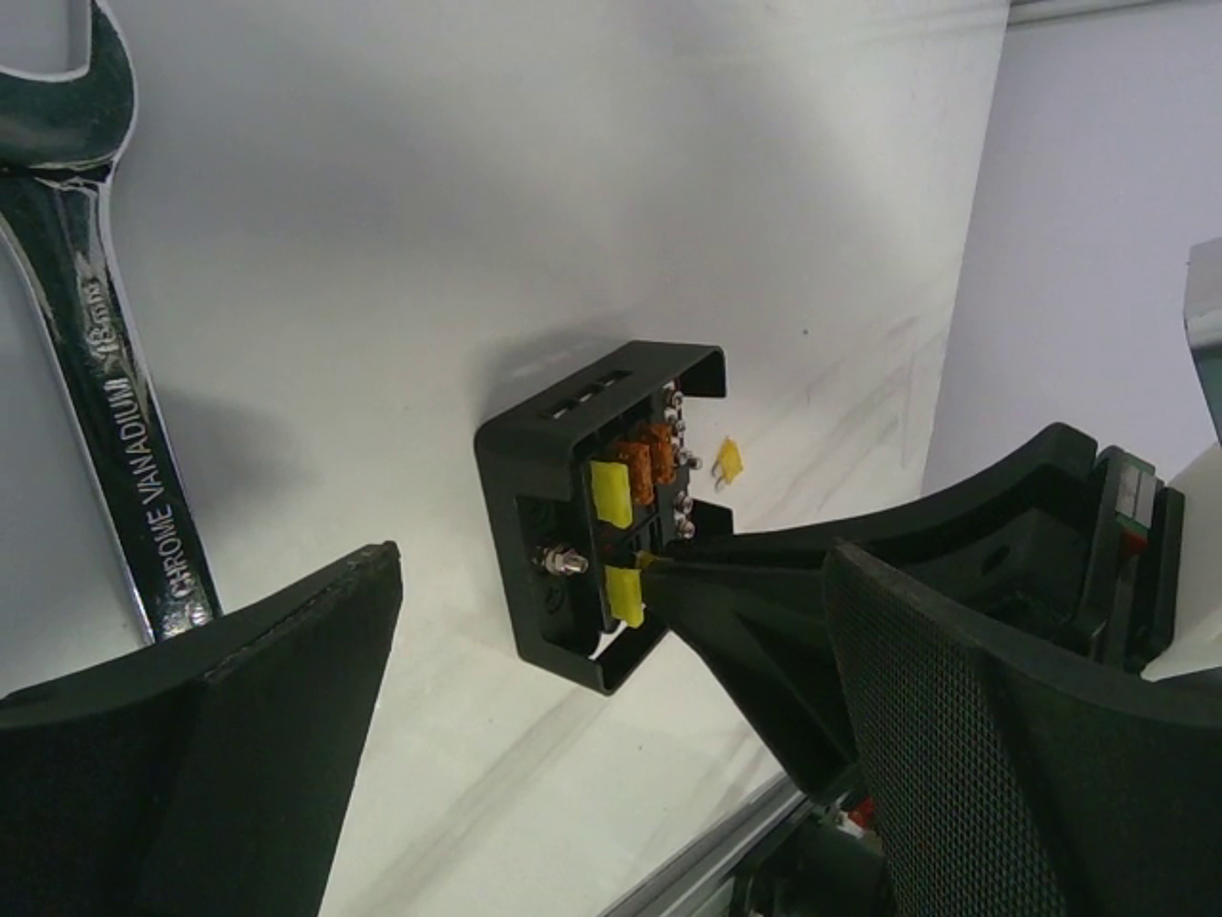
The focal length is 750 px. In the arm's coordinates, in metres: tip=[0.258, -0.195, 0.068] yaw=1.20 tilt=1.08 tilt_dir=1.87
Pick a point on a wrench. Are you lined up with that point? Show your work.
Wrench: at (65, 125)
Where the gripper would land if it went straight down: (377, 495)
Error right in the picture ≈ -0.054 m
Error up in the picture ≈ 0.078 m
Picture right, in the arm's axes = (cos(yaw), sin(yaw)) = (cos(1.20), sin(1.20)) = (0.362, 0.932)
Picture up, in the arm's axes = (-sin(yaw), cos(yaw)) = (-0.932, 0.362)
Move = error right × picture right + error up × picture up = -0.054 × (0.362, 0.932) + 0.078 × (-0.932, 0.362) = (-0.092, -0.022) m
Target = tip + move = (0.258, -0.195) + (-0.092, -0.022) = (0.166, -0.217) m
Length of the move = √((-0.092)² + (-0.022)²) = 0.095 m
Lined up (within 0.02 m)? 0.095 ≥ 0.02, so no
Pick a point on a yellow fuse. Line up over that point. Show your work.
Yellow fuse: at (625, 600)
Where the gripper would land if it went straight down: (377, 495)
Error right in the picture ≈ 0.062 m
Error up in the picture ≈ -0.046 m
Picture right, in the arm's axes = (cos(yaw), sin(yaw)) = (cos(1.20), sin(1.20)) = (0.362, 0.932)
Picture up, in the arm's axes = (-sin(yaw), cos(yaw)) = (-0.932, 0.362)
Move = error right × picture right + error up × picture up = 0.062 × (0.362, 0.932) + (-0.046) × (-0.932, 0.362) = (0.065, 0.041) m
Target = tip + move = (0.258, -0.195) + (0.065, 0.041) = (0.323, -0.154) m
Length of the move = √(0.065² + 0.041²) = 0.077 m
Lined up before moving (within 0.02 m)? 0.077 ≥ 0.02, so no
